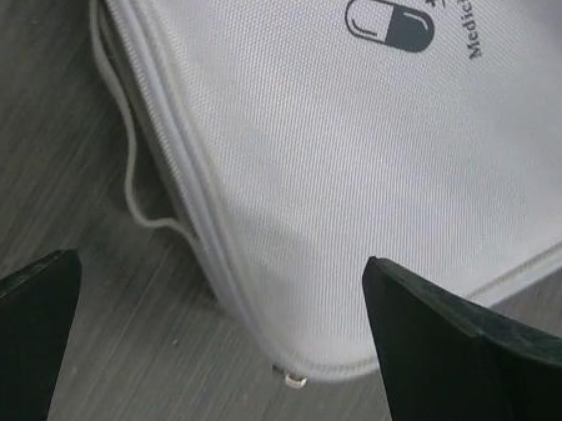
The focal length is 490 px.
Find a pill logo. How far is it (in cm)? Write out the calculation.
Location: (392, 24)
Edge pixels: (383, 44), (395, 2)
Size in the image = sqrt((395 - 383)^2 + (44 - 2)^2) = 44 px
Physical size ≈ 1.8 cm
Distance from the camera = focal length * physical size / size in the image = 490 * 1.8 / 44 = 20.0 cm
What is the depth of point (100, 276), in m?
0.256
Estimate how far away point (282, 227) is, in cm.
18.3
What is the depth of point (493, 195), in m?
0.210
